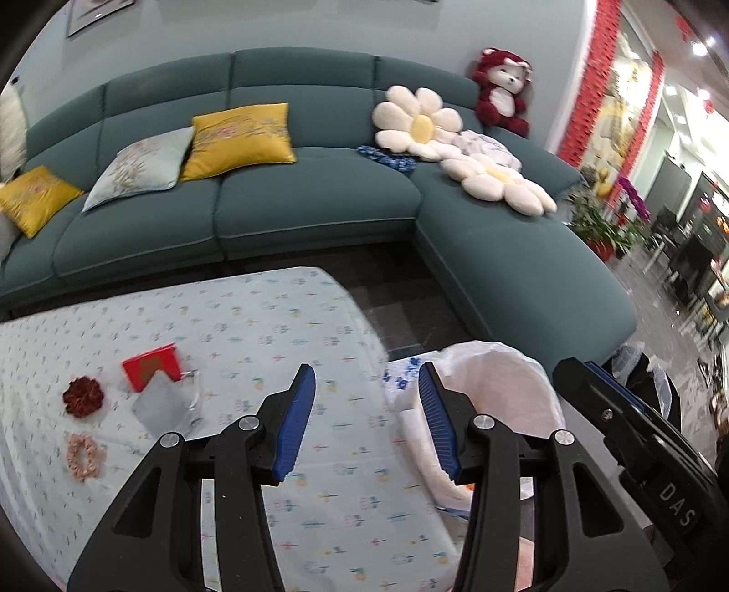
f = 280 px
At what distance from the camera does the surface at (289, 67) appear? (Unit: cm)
96 cm
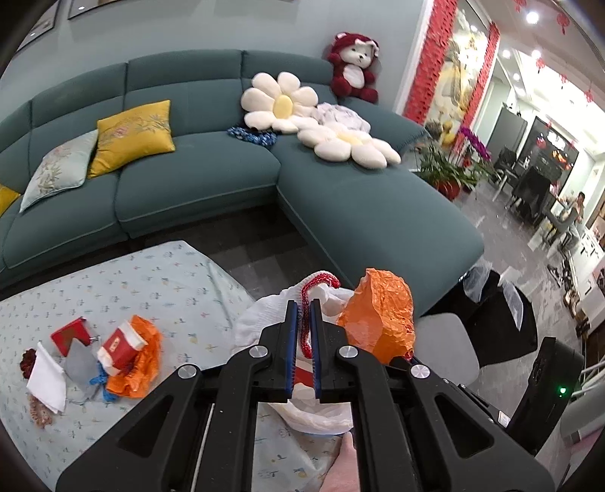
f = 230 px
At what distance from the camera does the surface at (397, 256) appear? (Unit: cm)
63 cm
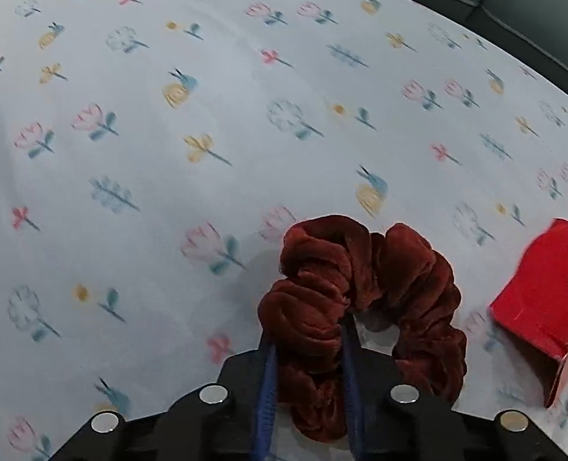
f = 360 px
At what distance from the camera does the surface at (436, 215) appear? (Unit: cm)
15 cm
